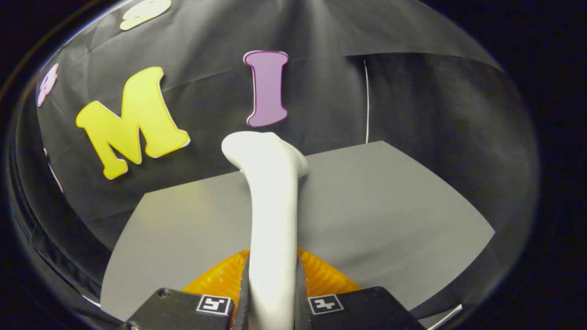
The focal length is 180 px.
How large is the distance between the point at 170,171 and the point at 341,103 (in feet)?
2.065

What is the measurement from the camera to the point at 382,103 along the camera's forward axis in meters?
0.499

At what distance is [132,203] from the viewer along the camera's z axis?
456 mm

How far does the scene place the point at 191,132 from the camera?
18.85 inches

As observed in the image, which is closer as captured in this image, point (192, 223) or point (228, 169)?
point (192, 223)

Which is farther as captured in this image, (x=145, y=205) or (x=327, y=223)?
(x=145, y=205)

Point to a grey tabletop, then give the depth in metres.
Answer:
(387, 210), 0.180 metres

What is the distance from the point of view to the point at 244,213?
0.665 feet

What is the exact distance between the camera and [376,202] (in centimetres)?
19.6

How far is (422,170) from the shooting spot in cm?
24.3

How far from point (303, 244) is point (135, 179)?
1.998ft

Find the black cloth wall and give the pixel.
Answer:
(202,42)

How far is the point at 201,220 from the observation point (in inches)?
7.73

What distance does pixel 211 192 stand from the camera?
254 mm

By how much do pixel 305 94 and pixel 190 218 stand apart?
0.546 metres

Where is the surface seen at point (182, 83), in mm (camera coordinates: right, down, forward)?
(-306, -280, 392)

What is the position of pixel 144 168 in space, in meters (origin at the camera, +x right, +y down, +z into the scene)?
(-0.478, -0.001, 0.435)

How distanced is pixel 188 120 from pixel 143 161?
0.696 ft

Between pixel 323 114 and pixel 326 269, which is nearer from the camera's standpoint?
pixel 326 269
